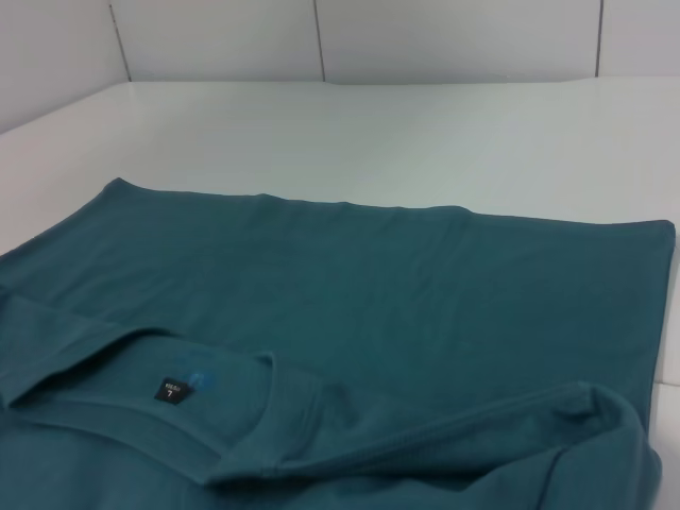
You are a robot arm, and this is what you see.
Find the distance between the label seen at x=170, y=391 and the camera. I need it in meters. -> The label seen at x=170, y=391 sits about 0.356 meters away.
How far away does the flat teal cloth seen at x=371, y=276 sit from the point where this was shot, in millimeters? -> 476 millimeters.
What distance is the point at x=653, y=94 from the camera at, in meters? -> 0.761 meters or so.
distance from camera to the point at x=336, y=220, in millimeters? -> I'd estimate 565 millimeters.
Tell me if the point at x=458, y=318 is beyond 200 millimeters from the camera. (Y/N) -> Y
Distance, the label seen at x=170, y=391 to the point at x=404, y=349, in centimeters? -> About 14.0 centimeters, straight-line.
